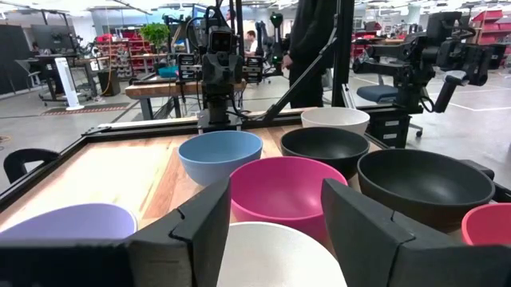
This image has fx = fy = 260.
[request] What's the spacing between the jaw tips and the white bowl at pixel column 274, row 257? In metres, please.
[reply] 0.16 metres
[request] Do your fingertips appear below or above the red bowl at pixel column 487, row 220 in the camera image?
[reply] above
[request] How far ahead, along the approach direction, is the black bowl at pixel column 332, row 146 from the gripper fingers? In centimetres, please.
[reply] 39 centimetres
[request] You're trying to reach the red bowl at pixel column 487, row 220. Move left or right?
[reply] right
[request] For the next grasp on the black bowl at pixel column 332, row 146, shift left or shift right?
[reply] right
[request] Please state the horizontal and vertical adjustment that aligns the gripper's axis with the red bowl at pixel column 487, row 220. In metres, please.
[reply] right: 0.23 metres, down: 0.11 metres
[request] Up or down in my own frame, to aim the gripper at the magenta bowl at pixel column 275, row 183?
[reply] down
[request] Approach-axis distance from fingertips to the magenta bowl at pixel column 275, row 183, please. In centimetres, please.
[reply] 26 centimetres
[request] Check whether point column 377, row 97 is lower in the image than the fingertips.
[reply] no
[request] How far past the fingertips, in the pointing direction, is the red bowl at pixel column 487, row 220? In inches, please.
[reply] 5 inches
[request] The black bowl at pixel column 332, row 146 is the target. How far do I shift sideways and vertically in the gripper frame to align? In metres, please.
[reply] right: 0.14 metres, down: 0.12 metres
